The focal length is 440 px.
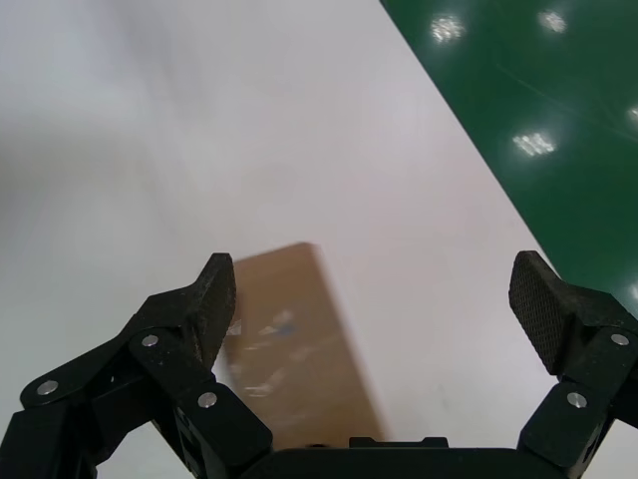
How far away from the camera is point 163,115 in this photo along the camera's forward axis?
51.9 centimetres

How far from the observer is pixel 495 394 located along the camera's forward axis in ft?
1.24

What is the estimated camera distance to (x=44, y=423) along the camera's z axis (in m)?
0.08

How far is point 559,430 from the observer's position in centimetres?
7.0

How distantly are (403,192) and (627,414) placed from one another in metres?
0.40

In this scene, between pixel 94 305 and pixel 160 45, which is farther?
pixel 160 45

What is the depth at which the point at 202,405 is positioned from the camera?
0.08m

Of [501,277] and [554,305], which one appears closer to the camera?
[554,305]

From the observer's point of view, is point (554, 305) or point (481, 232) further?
point (481, 232)

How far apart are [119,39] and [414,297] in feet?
1.63

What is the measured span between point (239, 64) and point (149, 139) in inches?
6.07

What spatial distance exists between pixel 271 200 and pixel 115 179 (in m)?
0.17

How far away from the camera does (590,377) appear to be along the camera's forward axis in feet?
0.27

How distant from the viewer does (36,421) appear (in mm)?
80

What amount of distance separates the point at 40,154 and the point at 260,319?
0.43 m

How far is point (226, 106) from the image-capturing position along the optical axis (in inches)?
20.80

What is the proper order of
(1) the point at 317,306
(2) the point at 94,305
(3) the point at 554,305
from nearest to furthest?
(3) the point at 554,305 < (1) the point at 317,306 < (2) the point at 94,305

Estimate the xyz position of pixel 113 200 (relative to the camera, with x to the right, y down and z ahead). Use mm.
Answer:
(-212, -41, 464)

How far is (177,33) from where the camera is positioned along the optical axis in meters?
0.58

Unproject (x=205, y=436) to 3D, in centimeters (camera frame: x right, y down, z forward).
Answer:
(-1.9, 3.3, 7.4)

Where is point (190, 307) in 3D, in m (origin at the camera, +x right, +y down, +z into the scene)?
(-0.033, 0.018, 0.115)

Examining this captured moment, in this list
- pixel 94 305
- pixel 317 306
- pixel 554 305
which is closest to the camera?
pixel 554 305

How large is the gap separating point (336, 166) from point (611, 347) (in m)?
0.42
